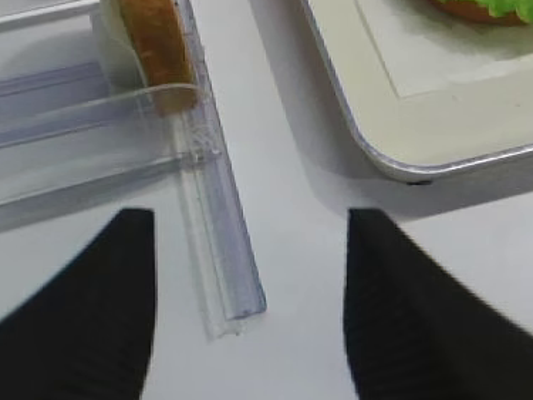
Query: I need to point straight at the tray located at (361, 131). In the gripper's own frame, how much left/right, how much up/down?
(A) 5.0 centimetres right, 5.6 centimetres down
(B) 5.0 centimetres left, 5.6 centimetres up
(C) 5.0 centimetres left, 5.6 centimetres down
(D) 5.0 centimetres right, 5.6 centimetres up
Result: (A) 5.0 centimetres right, 5.6 centimetres down
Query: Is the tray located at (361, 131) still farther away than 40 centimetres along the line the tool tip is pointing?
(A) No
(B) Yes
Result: (A) No
